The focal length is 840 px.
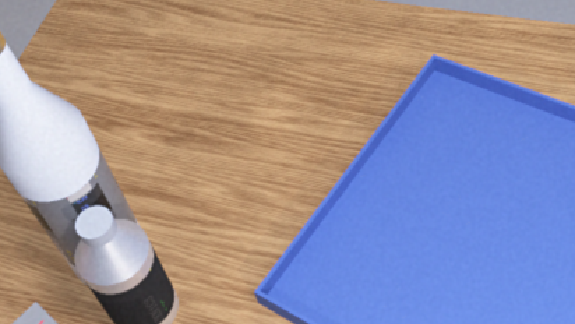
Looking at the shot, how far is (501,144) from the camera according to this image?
2.666 feet

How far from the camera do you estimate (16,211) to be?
84.8 centimetres

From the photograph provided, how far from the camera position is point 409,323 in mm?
716

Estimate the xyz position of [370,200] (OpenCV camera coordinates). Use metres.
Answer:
(0.077, 0.036, 0.795)

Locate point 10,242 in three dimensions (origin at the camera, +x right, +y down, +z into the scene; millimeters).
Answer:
(-278, 80, 826)

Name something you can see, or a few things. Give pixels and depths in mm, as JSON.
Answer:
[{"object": "tray", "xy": [487, 249], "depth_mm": 748}]

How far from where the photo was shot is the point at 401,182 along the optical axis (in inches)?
31.59

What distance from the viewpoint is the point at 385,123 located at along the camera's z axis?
824mm

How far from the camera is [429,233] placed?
76.5 centimetres

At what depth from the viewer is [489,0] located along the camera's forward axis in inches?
87.19

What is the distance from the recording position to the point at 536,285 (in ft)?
2.369
